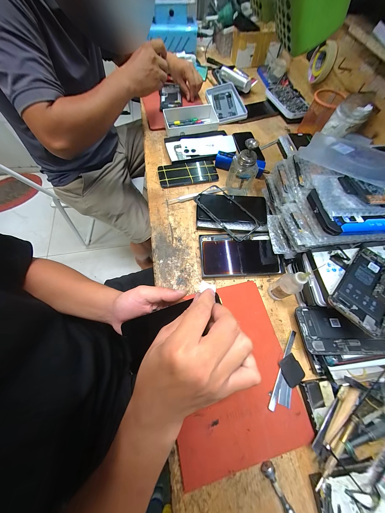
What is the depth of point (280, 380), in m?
0.29
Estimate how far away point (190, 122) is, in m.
0.50
